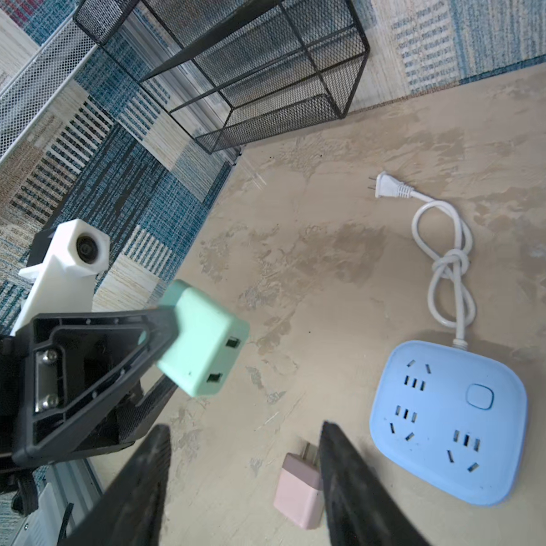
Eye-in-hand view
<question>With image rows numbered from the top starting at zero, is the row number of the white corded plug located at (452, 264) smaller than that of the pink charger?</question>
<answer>yes</answer>
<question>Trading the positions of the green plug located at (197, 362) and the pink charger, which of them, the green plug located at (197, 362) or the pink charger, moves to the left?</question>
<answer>the pink charger</answer>
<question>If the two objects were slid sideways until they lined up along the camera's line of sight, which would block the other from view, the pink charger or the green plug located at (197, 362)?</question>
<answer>the green plug</answer>
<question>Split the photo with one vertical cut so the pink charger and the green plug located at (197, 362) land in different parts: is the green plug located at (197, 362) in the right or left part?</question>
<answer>left</answer>
